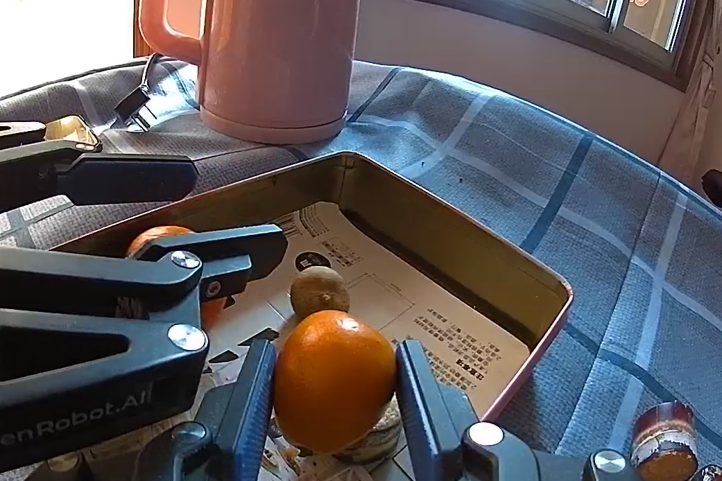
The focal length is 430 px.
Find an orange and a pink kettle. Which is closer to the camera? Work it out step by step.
Orange: pixel (336, 369), depth ≈ 10.2 cm
Pink kettle: pixel (271, 50), depth ≈ 30.6 cm
Compare the depths: 10.2 < 30.6
Closer: orange
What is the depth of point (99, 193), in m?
0.132
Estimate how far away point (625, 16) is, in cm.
132.4
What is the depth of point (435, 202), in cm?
21.6
